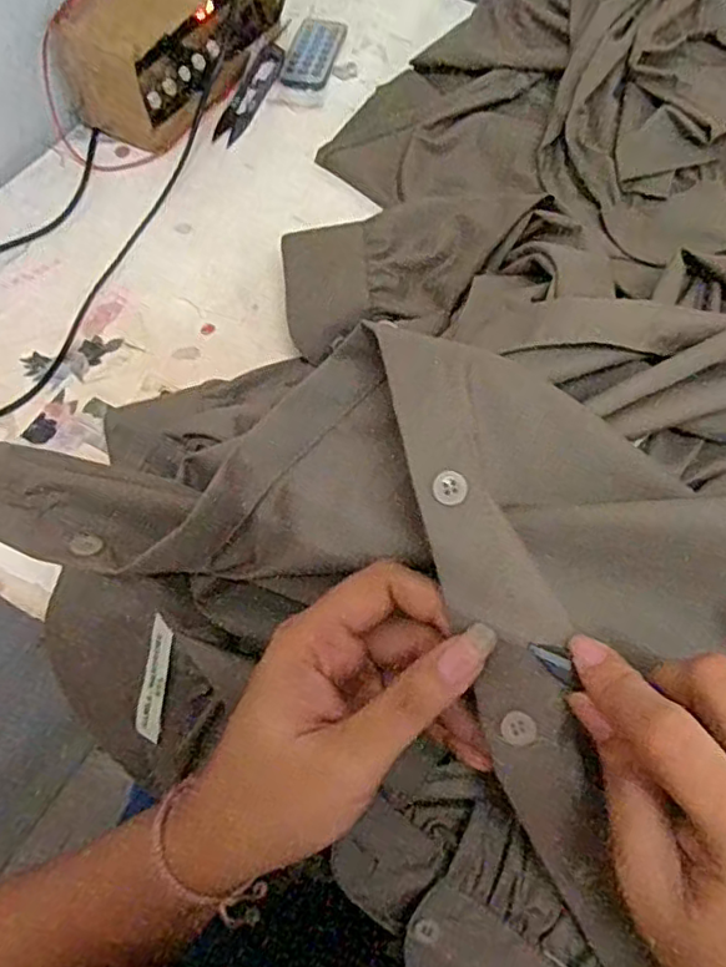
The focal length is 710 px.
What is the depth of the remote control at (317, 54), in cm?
60.8
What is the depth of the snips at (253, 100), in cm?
57.8
